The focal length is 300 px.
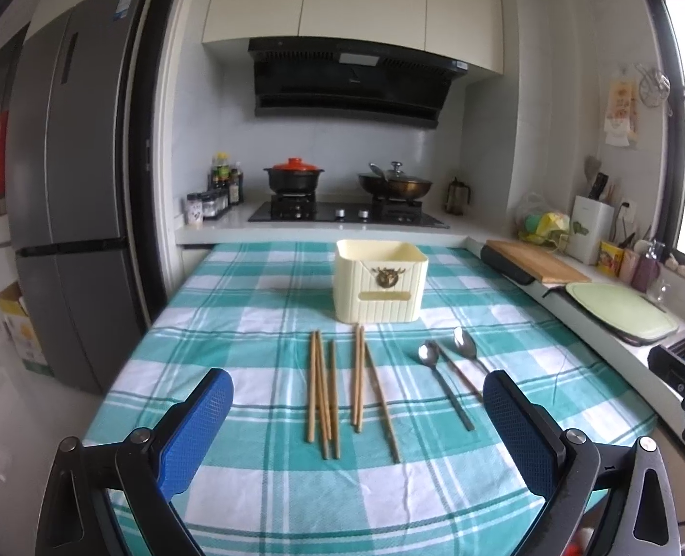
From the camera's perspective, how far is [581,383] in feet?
1.219

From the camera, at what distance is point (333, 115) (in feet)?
4.226

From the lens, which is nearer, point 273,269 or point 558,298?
point 558,298

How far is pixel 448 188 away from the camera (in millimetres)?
1513

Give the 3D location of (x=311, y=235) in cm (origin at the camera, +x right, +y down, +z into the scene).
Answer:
(-10.2, -13.7, 95.9)

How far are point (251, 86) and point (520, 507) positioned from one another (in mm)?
1690

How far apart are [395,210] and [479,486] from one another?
3.560ft

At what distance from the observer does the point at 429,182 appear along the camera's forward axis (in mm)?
1151

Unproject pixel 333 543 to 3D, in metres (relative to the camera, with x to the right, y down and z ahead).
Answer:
(-0.012, 0.233, 0.186)

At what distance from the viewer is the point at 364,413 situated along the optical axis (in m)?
0.350

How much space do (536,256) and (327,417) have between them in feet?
2.616

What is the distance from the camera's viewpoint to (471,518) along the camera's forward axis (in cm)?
20.0

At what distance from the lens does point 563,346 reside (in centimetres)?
47.8

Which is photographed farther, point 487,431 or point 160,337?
point 160,337

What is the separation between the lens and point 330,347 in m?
0.477

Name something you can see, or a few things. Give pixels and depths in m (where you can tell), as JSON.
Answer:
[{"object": "cream utensil holder", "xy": [380, 286], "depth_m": 0.522}, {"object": "fridge", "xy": [68, 208]}, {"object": "teal checked tablecloth", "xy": [243, 402], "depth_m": 0.352}]

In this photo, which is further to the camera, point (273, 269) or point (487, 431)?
point (273, 269)

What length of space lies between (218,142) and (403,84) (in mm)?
925
